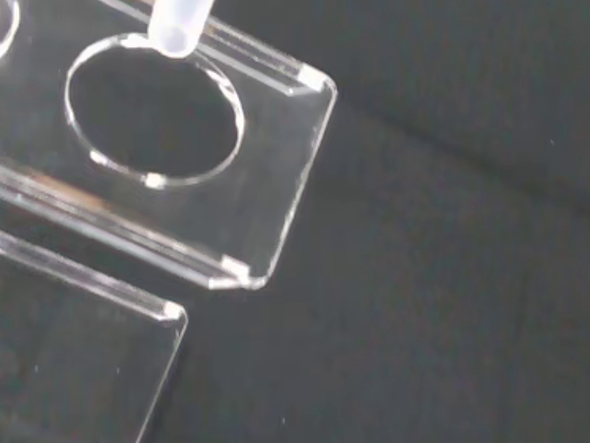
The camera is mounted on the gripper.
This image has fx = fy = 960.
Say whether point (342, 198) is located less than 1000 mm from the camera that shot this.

Yes.

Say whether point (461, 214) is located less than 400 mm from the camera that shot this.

No.

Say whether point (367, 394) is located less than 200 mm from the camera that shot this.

No.

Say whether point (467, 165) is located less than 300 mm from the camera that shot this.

No.

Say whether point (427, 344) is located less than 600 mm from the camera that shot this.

Yes.

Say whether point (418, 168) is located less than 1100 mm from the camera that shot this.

Yes.

